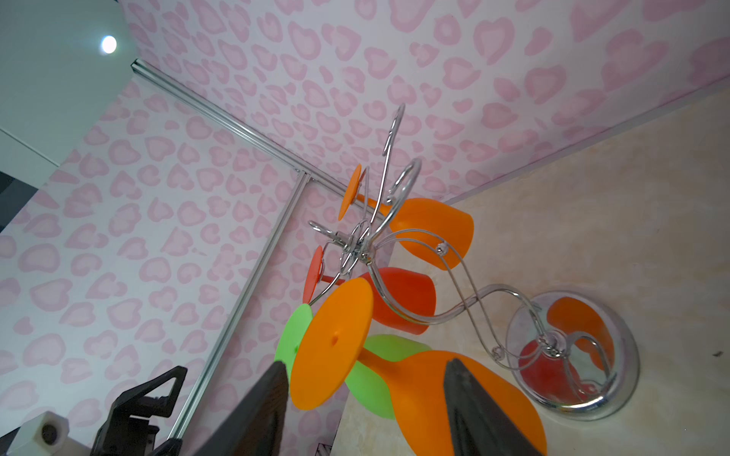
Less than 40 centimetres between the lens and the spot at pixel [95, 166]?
No.
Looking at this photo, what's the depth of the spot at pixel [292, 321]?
About 26.7 centimetres.
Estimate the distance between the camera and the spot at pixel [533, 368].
Roughly 34.5 centimetres from the viewpoint.
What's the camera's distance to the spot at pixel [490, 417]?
The depth is 6.6 centimetres.
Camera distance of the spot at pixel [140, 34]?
That's 66.9 centimetres.
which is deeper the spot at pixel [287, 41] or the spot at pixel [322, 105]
The spot at pixel [322, 105] is deeper.
